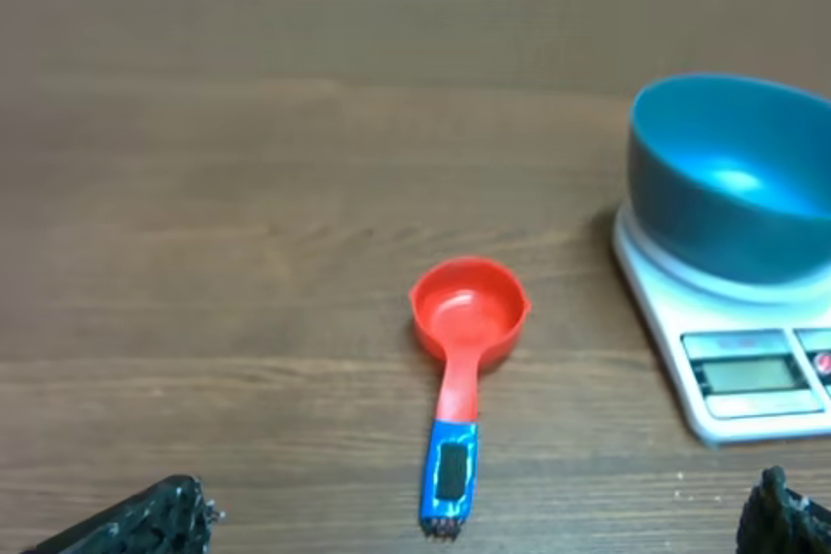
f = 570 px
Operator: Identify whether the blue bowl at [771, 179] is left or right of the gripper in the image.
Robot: It's right for the blue bowl at [771, 179].
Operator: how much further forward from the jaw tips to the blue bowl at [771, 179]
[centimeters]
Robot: It's 33.5cm.
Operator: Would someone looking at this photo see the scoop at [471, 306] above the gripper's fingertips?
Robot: Yes.
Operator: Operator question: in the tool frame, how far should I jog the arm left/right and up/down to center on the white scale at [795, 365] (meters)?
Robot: The gripper should go 0.178m right and 0.097m down.
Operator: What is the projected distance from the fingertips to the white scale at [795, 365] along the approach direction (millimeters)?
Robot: Roughly 202mm.
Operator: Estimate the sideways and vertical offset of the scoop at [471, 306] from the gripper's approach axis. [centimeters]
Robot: Move the gripper 0.7cm left and 7.6cm down.
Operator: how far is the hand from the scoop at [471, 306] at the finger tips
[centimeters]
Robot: 24.6cm in a straight line.
